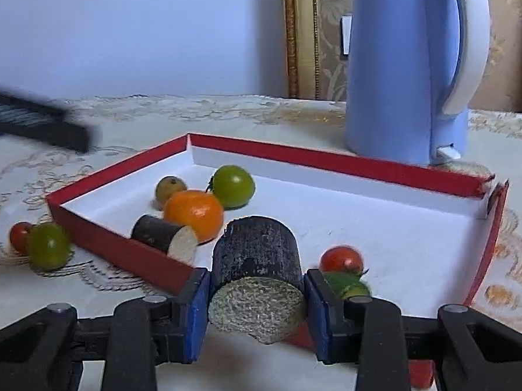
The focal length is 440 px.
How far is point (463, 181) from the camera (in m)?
0.321
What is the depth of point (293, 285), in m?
0.118
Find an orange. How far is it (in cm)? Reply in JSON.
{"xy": [191, 208], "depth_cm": 30.8}
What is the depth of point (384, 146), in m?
0.457
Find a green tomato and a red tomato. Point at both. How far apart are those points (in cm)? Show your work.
Green tomato: at (230, 184), depth ≈ 35.3 cm
Red tomato: at (341, 258), depth ≈ 25.4 cm
Gap across the image ≈ 8.3 cm
Depth gap = 35.3 - 25.4 = 9.9 cm
Total distance = sqrt(gap across the image^2 + depth gap^2) = sqrt(8.3^2 + 9.9^2) = 12.9 cm
